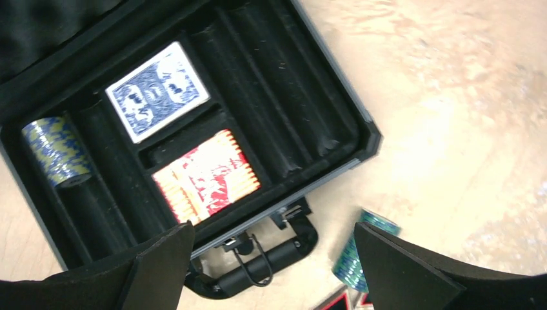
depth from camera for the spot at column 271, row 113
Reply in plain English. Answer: From the lens, the spot at column 271, row 113 is about 0.281 m away.
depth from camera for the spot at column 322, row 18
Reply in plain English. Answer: From the lens, the spot at column 322, row 18 is about 0.288 m away.
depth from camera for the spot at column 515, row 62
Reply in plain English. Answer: From the lens, the spot at column 515, row 62 is about 0.269 m away.
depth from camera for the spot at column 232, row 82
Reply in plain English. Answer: From the lens, the spot at column 232, row 82 is about 0.286 m away.
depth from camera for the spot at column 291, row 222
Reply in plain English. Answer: From the lens, the spot at column 291, row 222 is about 0.254 m away.
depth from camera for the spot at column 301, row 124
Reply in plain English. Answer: From the lens, the spot at column 301, row 124 is about 0.279 m away.
